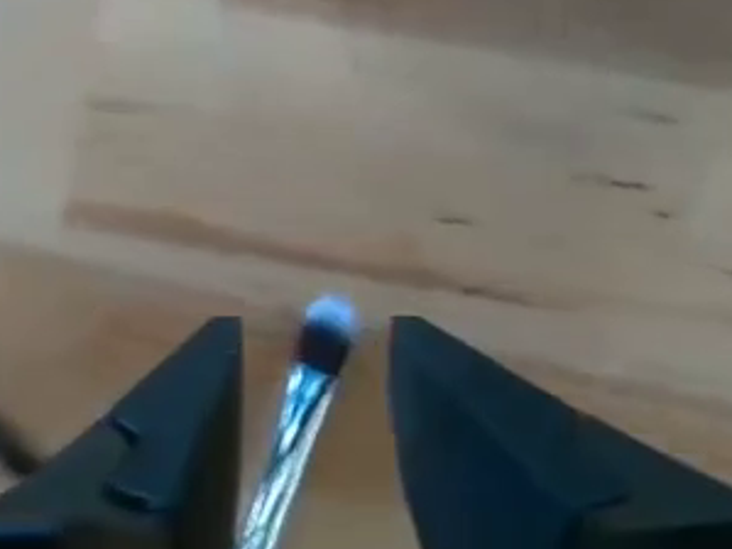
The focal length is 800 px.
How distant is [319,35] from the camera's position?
0.476 ft

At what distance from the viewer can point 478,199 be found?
152 mm

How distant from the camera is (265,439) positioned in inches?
6.07

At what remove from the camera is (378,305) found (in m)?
0.15

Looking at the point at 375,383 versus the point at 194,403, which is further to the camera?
the point at 375,383

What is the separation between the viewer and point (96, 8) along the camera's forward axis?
0.14 metres

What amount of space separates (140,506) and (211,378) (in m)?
0.03

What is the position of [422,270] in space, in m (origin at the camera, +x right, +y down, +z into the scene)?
(0.010, -0.001, 0.153)

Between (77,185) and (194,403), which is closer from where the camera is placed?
(194,403)

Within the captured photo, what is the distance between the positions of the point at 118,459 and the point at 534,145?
0.11 meters

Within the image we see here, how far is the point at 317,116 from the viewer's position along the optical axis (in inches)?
5.79

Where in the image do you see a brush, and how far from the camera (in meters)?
(292, 427), 0.154 meters

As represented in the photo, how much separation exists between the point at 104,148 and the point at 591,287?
3.73 inches

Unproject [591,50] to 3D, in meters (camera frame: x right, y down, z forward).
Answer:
(0.041, -0.041, 0.150)

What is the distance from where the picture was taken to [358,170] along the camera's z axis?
0.490 ft

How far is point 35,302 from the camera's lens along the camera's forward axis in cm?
14.7
